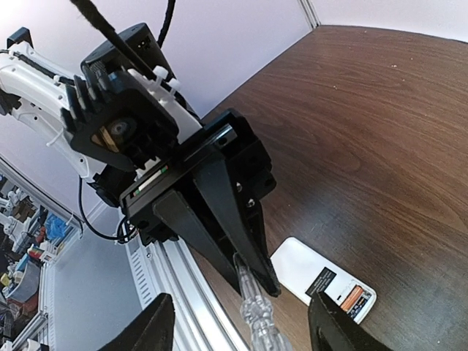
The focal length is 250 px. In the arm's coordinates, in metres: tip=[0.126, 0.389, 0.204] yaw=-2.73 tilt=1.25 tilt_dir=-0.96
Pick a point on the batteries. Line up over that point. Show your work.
Batteries: pixel (355, 298)
Spot straight below the gripper: (241, 306)
Offset right in the picture ≈ 0.031 m
Offset up in the picture ≈ 0.033 m
Picture right, in the arm's axes = (cos(yaw), sin(yaw)) = (cos(-2.73), sin(-2.73)) = (-0.916, -0.400)
Picture up, in the arm's axes = (-sin(yaw), cos(yaw)) = (0.400, -0.916)
Move = offset right × picture right + offset up × picture up = 0.031 × (-0.916, -0.400) + 0.033 × (0.400, -0.916) = (-0.015, -0.043) m
Target = tip + move = (0.126, 0.389) + (-0.015, -0.043) = (0.111, 0.346) m
Distance to move = √((-0.015)² + (-0.043)²) = 0.046 m
Already lined up (within 0.02 m)? 0.046 ≥ 0.02, so no
